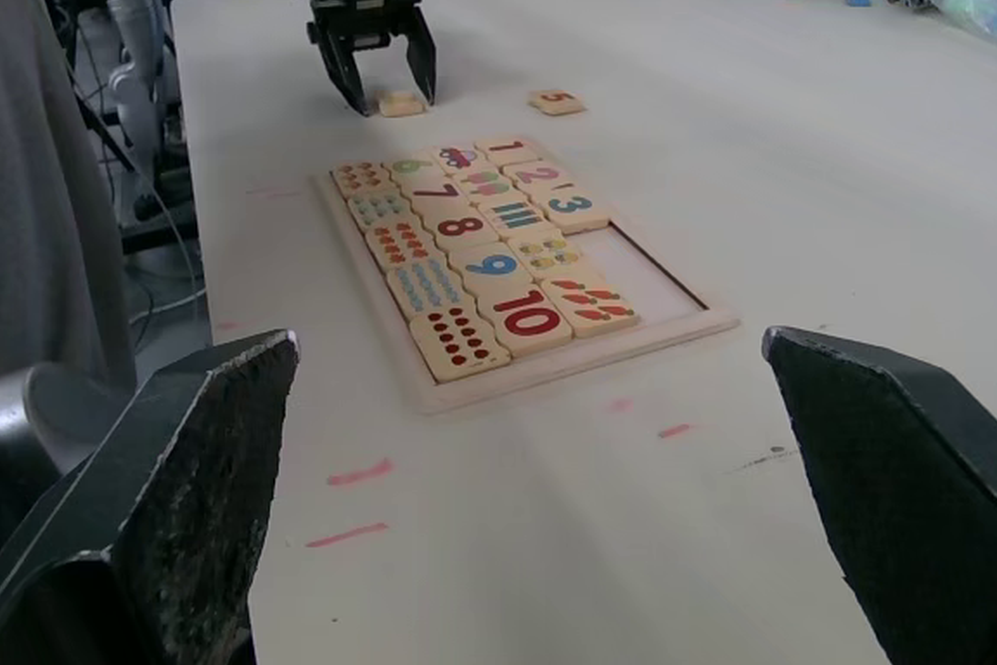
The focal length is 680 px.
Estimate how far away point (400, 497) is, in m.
0.200
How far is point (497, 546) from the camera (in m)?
0.186
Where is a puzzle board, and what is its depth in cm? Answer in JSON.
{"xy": [514, 298], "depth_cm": 27.0}
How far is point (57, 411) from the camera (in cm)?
38.1
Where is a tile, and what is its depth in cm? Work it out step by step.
Location: (457, 345)
Edge pixels: (421, 352), (491, 332)
Span in pixels = sqrt((491 - 421)^2 + (352 - 332)^2) = 73 px
Real span ≈ 2.7 cm
Distance = focal length * real span / span in pixels = 680 * 2.7 / 73 = 25.2 cm
